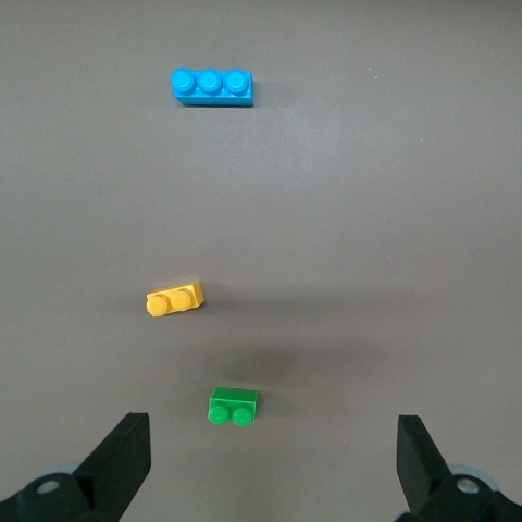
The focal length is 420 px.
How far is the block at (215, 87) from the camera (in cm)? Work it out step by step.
True size: about 9.4 cm
Edge pixels: (173, 87), (252, 87)
Apparent size = 252 - 173 = 79 px
Distance = focal length * true size / apparent size = 420 * 9.4 / 79 = 50.0 cm
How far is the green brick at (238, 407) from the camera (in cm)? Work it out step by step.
True size: about 6.4 cm
Edge pixels: (209, 404), (256, 409)
Apparent size = sqrt((256 - 209)^2 + (409 - 404)^2) = 47 px
Distance = focal length * true size / apparent size = 420 * 6.4 / 47 = 57.2 cm
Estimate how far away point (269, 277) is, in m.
0.583
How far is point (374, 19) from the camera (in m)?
0.536
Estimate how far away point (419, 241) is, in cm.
58.0
